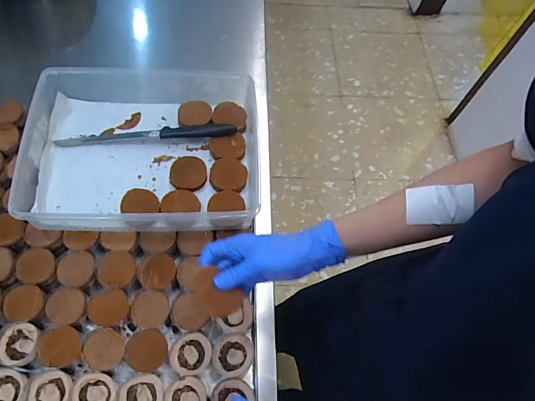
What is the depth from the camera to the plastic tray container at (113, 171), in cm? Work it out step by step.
Edge pixels: (17, 149), (259, 156)
Physical size across the view: about 40.0 cm
Size in pixels = sqrt((259 - 17)^2 + (156 - 149)^2) = 242 px
Focal length: about 360 px
Depth = focal length * physical size / size in pixels = 360 * 40.0 / 242 = 59.5 cm
